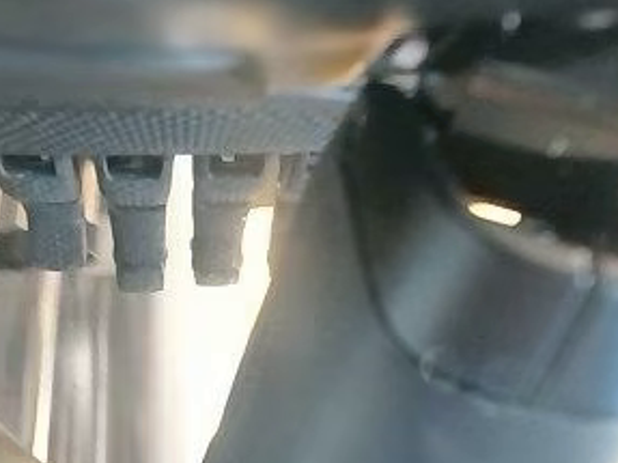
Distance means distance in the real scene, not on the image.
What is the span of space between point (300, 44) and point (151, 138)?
0.031 metres

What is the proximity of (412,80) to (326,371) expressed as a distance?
2.6 centimetres

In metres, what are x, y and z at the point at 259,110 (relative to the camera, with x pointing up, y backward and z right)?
(0.013, -0.073, -0.006)

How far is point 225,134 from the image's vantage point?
81 mm

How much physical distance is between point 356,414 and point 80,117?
0.150 feet

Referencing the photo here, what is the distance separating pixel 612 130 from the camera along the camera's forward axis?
0.059 m

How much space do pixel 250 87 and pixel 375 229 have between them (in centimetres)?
1.8

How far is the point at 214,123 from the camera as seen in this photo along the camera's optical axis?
0.077m

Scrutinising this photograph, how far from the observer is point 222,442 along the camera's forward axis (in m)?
0.069

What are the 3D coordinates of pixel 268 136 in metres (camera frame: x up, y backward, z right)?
(0.011, -0.081, -0.005)

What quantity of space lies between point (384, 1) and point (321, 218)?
1.8 centimetres

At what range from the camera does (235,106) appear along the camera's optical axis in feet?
0.229

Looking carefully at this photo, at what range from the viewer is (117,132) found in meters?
0.080

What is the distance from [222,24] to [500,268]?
2.8 centimetres

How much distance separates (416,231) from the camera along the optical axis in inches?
2.09

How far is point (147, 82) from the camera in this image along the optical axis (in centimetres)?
5.9

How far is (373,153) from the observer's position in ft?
0.190

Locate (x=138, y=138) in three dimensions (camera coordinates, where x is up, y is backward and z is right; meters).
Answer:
(0.011, -0.082, -0.021)
